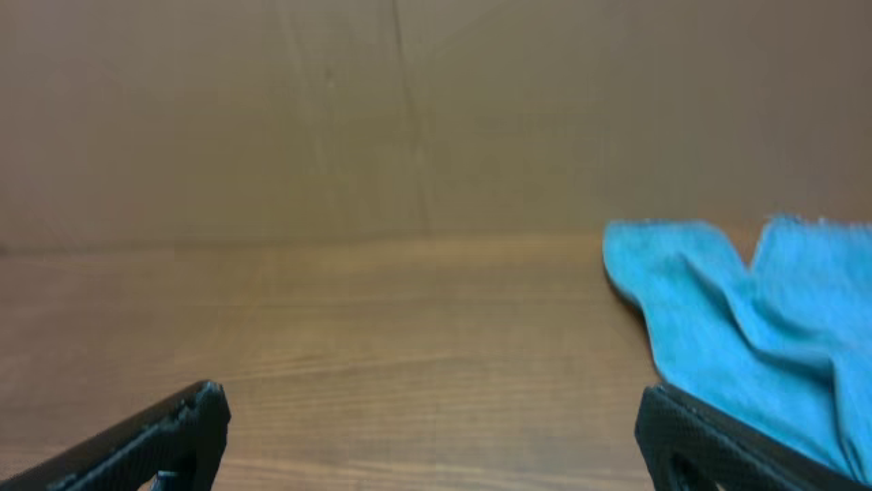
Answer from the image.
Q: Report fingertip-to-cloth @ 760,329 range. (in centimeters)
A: 40.7 cm, roughly.
